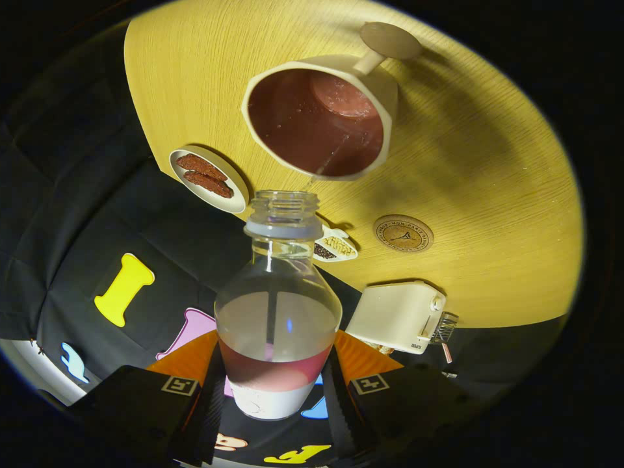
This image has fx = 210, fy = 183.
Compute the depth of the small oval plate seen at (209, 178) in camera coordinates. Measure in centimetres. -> 39.4
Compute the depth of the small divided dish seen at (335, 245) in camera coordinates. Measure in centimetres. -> 43.0
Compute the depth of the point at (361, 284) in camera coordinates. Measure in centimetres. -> 63.9
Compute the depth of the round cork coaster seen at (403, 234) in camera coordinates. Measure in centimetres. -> 32.4
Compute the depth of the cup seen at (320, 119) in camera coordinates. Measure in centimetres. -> 16.3
